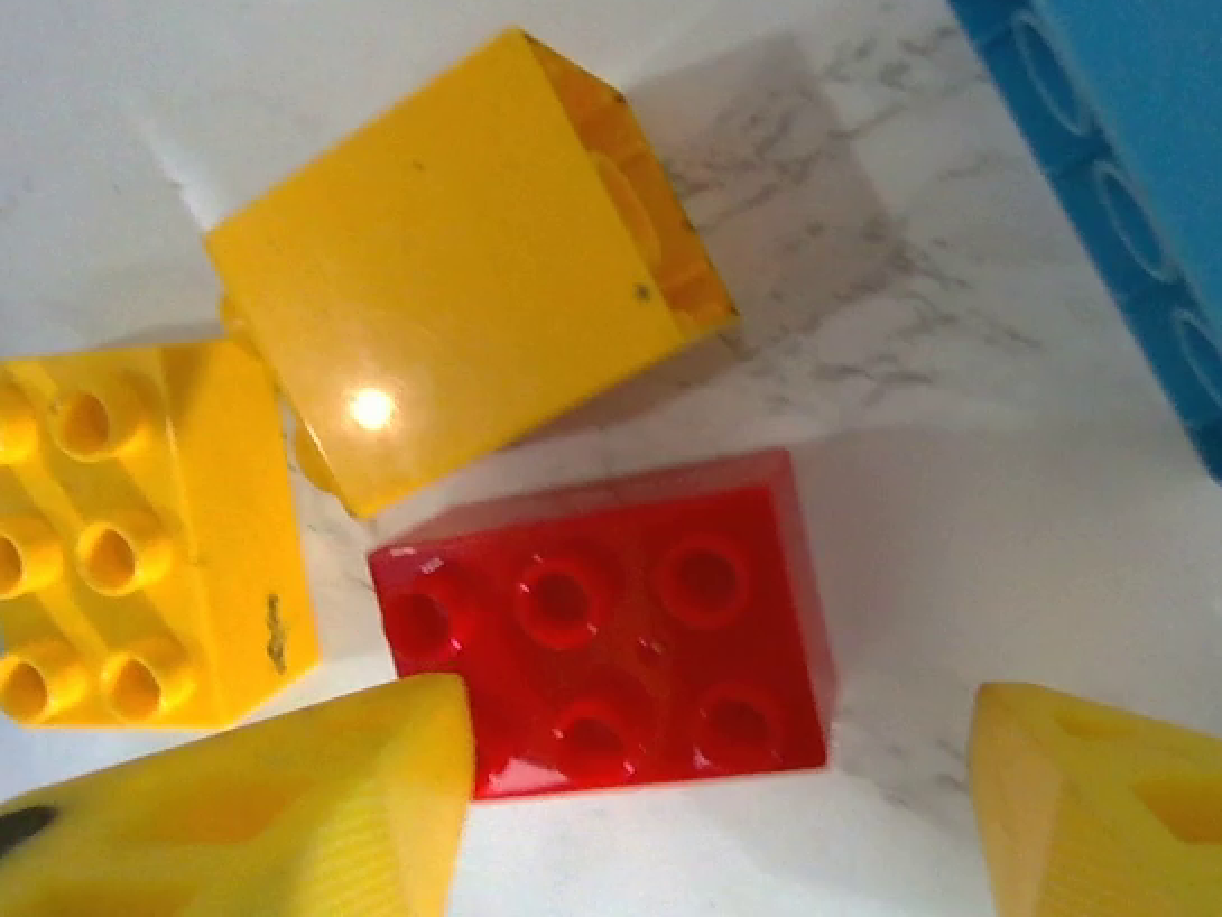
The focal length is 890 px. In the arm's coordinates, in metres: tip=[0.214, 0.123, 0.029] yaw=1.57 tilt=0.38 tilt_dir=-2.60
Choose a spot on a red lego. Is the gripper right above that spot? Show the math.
Red lego: at (631, 624)
Spot straight below the gripper: (722, 726)
Gap right in the picture ~ -0.009 m
Gap up in the picture ~ 0.011 m
Picture right, in the arm's axes = (cos(yaw), sin(yaw)) = (cos(1.57), sin(1.57)) = (0.001, 1.000)
Picture up, in the arm's axes = (-sin(yaw), cos(yaw)) = (-1.000, 0.001)
Move = gap right * picture right + gap up * picture up = -0.009 * (0.001, 1.000) + 0.011 * (-1.000, 0.001) = (-0.011, -0.009) m
New position = tip + move = (0.214, 0.123) + (-0.011, -0.009) = (0.203, 0.114) m
Distance to move = sqrt((-0.011)**2 + (-0.009)**2) = 0.014 m
Lined up (within 0.02 m)? 0.014 < 0.02, so yes
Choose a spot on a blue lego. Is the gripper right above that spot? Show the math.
Blue lego: at (1178, 43)
Spot straight below the gripper: (722, 726)
Gap right in the picture ~ 0.038 m
Gap up in the picture ~ 0.064 m
Picture right, in the arm's axes = (cos(yaw), sin(yaw)) = (cos(1.57), sin(1.57)) = (0.001, 1.000)
Picture up, in the arm's axes = (-sin(yaw), cos(yaw)) = (-1.000, 0.001)
Move = gap right * picture right + gap up * picture up = 0.038 * (0.001, 1.000) + 0.064 * (-1.000, 0.001) = (-0.064, 0.038) m
New position = tip + move = (0.214, 0.123) + (-0.064, 0.038) = (0.150, 0.161) m
Distance to move = sqrt((-0.064)**2 + 0.038**2) = 0.074 m
Lined up (within 0.02 m)? 0.074 >= 0.02, so no
